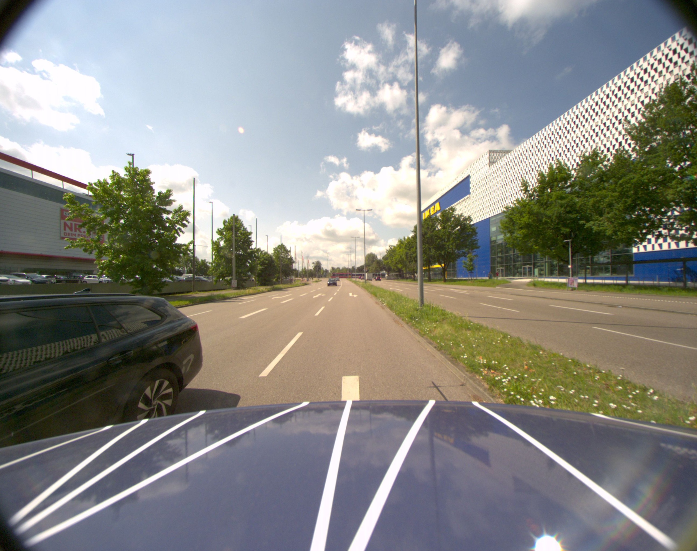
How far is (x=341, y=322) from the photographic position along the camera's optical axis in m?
8.80

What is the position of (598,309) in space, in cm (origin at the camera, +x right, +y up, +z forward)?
(1254, -159, 1236)

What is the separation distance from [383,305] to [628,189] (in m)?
19.1

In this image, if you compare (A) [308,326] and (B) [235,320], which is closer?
(A) [308,326]

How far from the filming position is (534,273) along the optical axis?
48.0m

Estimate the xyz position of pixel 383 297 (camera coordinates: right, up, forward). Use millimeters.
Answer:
(2183, -1244, 15912)

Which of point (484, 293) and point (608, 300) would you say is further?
point (484, 293)

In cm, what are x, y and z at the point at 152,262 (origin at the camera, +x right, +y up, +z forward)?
(-1427, 110, 1767)

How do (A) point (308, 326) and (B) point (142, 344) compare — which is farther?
(A) point (308, 326)

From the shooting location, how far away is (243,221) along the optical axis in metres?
34.2

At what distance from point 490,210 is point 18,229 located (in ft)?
360

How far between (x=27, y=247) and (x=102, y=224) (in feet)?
227

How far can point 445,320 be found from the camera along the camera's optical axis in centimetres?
793

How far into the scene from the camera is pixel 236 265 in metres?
33.4

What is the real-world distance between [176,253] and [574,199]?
1415 inches

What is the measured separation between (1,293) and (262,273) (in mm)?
31944

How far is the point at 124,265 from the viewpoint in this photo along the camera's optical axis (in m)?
17.8

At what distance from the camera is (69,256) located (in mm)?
60427

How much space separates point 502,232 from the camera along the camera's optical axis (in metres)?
33.5

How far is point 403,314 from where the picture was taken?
26.8ft

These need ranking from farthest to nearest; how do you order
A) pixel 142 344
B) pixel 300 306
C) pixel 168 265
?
pixel 168 265 > pixel 300 306 > pixel 142 344

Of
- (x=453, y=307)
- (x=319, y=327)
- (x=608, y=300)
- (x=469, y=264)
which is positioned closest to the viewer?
(x=319, y=327)

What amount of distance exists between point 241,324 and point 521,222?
29242 millimetres
